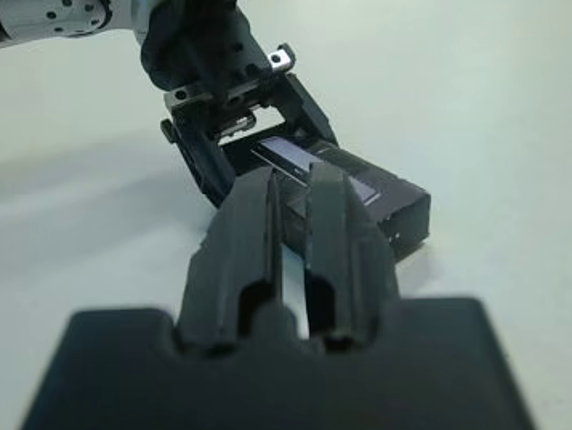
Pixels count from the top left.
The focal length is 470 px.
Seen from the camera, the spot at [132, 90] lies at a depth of 47.3cm.
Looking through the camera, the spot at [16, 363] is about 19.5cm away.
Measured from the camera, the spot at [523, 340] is 16.7cm away.
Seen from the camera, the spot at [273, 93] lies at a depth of 27.5cm.
